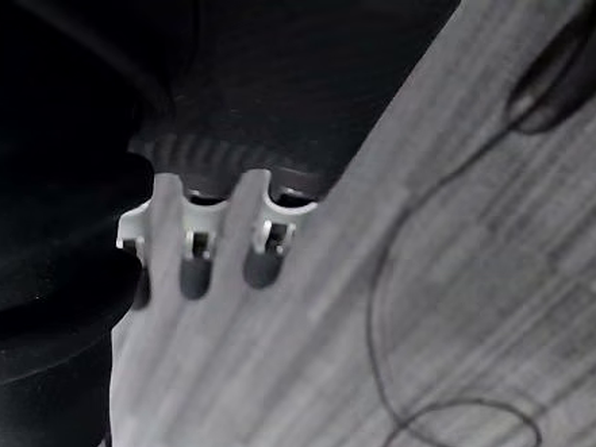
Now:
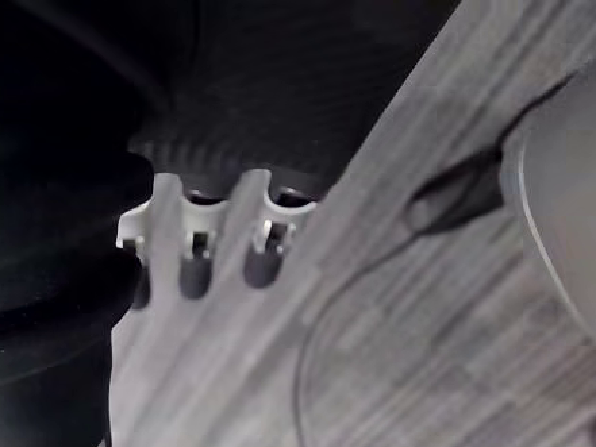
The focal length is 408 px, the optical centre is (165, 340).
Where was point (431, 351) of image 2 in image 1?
[548, 270]
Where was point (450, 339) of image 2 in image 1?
[572, 253]
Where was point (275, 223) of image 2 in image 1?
on the gripper
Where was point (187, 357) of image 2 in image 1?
[249, 306]
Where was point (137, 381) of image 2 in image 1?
[194, 338]
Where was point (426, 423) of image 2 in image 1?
[540, 355]
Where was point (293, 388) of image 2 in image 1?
[374, 329]
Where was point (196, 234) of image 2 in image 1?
on the gripper
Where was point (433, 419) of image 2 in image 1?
[549, 350]
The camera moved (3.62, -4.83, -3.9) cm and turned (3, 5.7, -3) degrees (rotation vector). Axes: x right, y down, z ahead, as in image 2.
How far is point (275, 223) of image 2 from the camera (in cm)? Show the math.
In image 1: it moves with the camera, so can't triangulate
Estimated depth ≈ 15.4 cm
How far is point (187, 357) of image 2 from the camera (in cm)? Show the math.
In image 1: (249, 306)
Lens distortion: small
Without the rotation = (249, 306) rotated by (-3, -5.7, 3) degrees = (208, 331)
Parallax in y = 331 - 357 = -26 px
Pixels from centre = 331 - 340 = -9 px
Depth = (focal length * move down - pixels from centre * move ahead) / parallax = (408 * (-4.83) - (-9) * (-3.9)) / (-26) = (-1970.64 - 35.1) / (-26) = -2005.74 / (-26) = 77.1 cm
